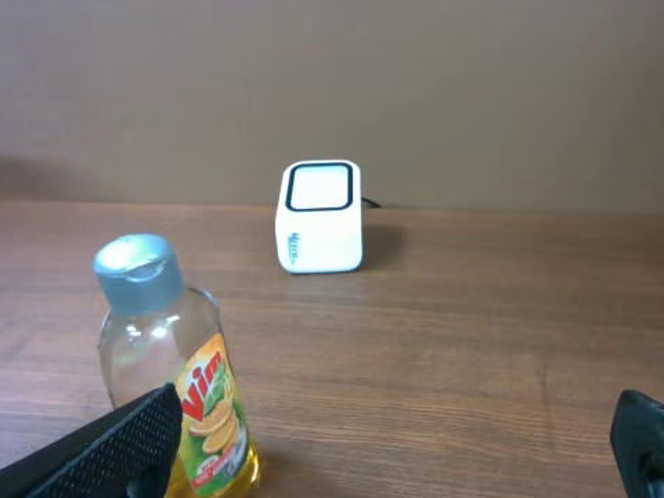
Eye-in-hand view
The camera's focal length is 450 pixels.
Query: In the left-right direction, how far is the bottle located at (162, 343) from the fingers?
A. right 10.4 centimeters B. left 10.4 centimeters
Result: B. left 10.4 centimeters
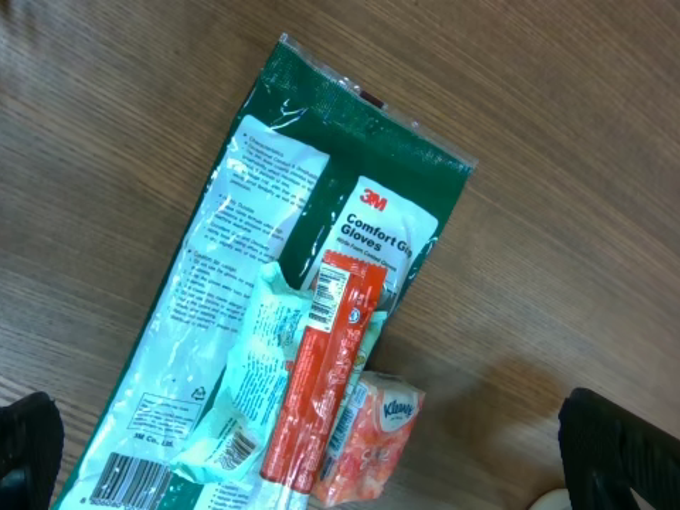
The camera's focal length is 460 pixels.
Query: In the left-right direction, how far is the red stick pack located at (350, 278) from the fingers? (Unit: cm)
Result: Right 1.5 centimeters.
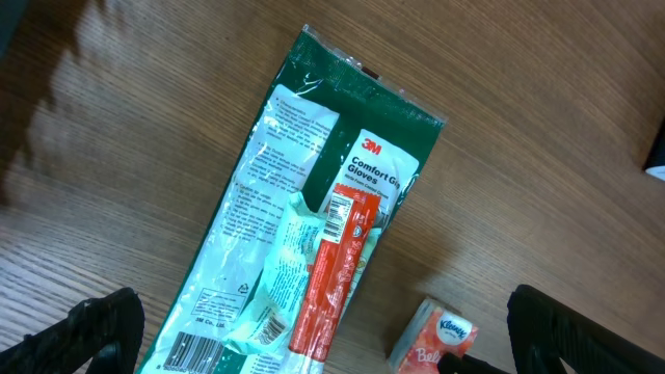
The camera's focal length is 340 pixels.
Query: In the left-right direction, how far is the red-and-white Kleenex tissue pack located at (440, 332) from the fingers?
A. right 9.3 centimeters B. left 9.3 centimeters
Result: A. right 9.3 centimeters
